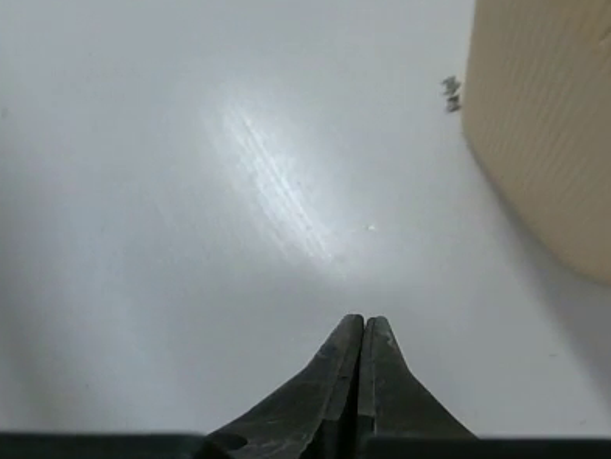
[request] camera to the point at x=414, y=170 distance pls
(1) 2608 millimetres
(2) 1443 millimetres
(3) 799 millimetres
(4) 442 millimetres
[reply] 4
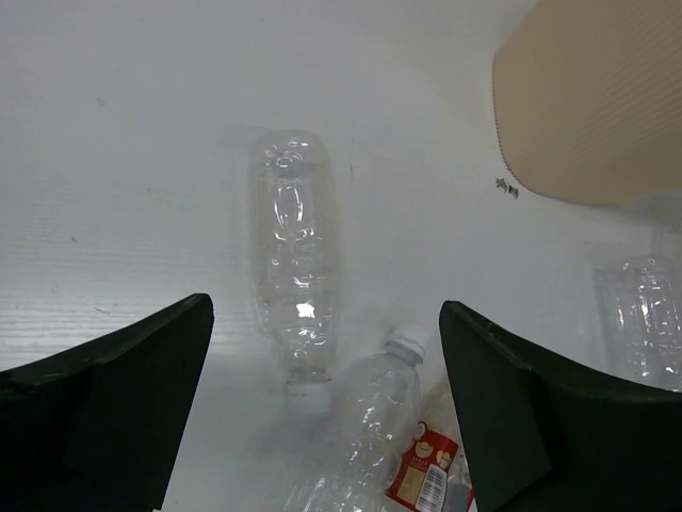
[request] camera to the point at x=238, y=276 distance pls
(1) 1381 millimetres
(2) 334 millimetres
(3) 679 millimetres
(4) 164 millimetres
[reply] 2
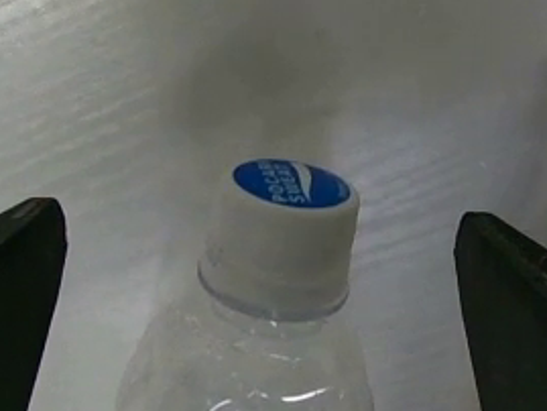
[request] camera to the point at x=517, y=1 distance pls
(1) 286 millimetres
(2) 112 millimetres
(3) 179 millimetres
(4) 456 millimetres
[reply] 3
